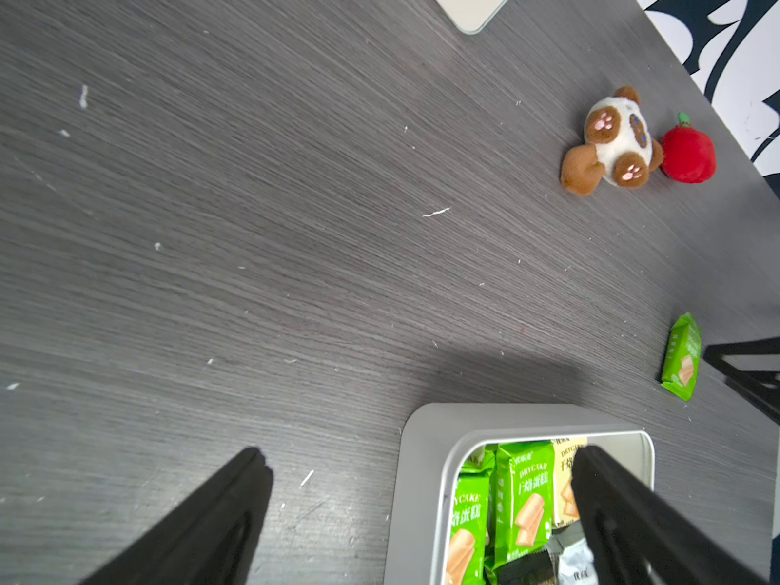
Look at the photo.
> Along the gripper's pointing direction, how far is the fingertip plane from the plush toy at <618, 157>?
It's 241 mm.
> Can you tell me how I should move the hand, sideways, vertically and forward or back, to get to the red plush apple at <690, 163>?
Head 305 mm right, 38 mm up and 310 mm forward.
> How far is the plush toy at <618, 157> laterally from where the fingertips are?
Maybe 183 mm right.
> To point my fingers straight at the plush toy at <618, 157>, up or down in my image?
Up, in the camera frame.
